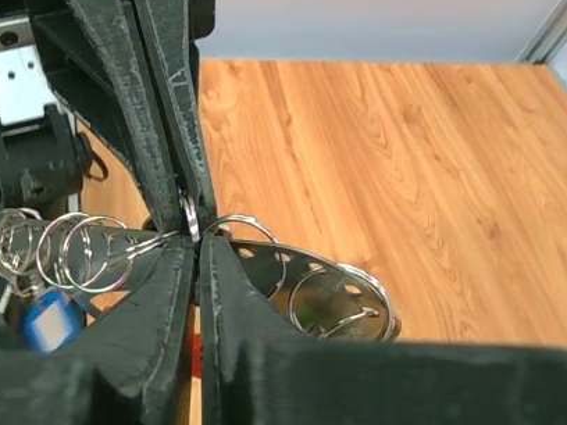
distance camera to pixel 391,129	78.2 centimetres
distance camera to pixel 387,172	73.5 centimetres
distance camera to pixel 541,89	91.9 centimetres
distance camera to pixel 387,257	66.1 centimetres
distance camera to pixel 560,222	76.3 centimetres
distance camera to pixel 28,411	3.3 centimetres
